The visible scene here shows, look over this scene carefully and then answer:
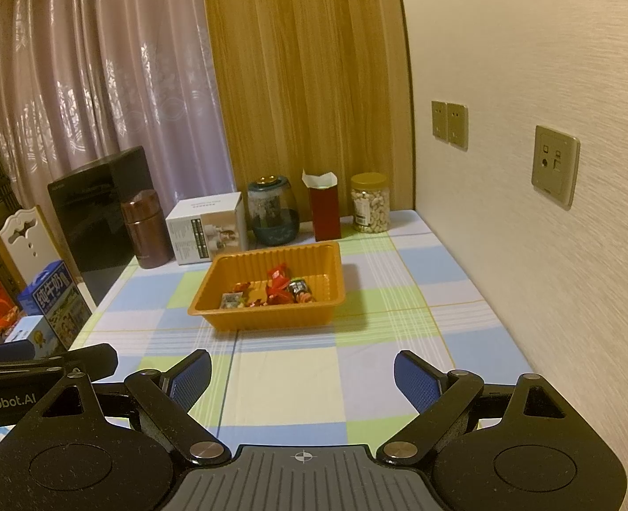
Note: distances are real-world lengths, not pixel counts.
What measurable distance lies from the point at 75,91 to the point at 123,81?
1.069 feet

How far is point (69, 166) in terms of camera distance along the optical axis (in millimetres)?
1549

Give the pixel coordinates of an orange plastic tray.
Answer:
(330, 270)

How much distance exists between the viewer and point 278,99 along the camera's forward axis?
31.37 inches

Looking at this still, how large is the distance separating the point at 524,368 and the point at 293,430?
35.7 cm

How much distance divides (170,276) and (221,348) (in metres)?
0.335

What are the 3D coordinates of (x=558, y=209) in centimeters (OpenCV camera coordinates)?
(31.5, -6.4, 33.8)

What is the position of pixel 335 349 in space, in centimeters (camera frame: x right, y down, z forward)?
(3.6, 15.1, 51.9)

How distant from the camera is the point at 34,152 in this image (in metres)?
1.471

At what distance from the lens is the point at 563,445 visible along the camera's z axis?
1.81 inches

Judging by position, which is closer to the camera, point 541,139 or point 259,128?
point 541,139

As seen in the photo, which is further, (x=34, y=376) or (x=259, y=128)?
(x=259, y=128)

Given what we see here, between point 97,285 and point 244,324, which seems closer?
point 244,324

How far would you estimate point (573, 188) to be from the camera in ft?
0.992

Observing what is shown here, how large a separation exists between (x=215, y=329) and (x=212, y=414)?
194mm

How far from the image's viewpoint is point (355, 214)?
0.860 metres

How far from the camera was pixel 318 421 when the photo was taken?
0.400 m

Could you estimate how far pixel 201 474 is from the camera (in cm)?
4.6
